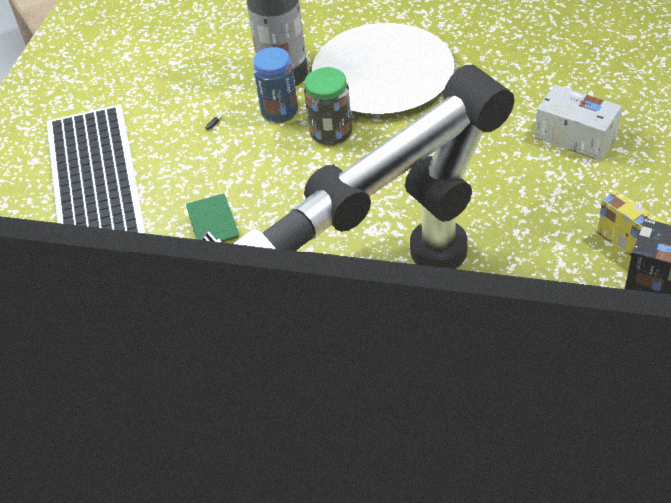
Q1. What's the length of the vector from the keyboard at (94, 171) to the jar at (328, 105)?
A1. 1.3 ft

Q2. What depth does the camera see the point at (294, 35) at?
A2. 5.7 ft

Q3. What's the distance to the keyboard at (94, 171) from the camera position?
A3. 5.5 ft

Q4. Looking at this photo, what's the depth of the jar at (328, 105)?
A4. 5.4 ft

Q5. For this image, determine the depth of the sponge at (213, 218).
A5. 5.1 ft

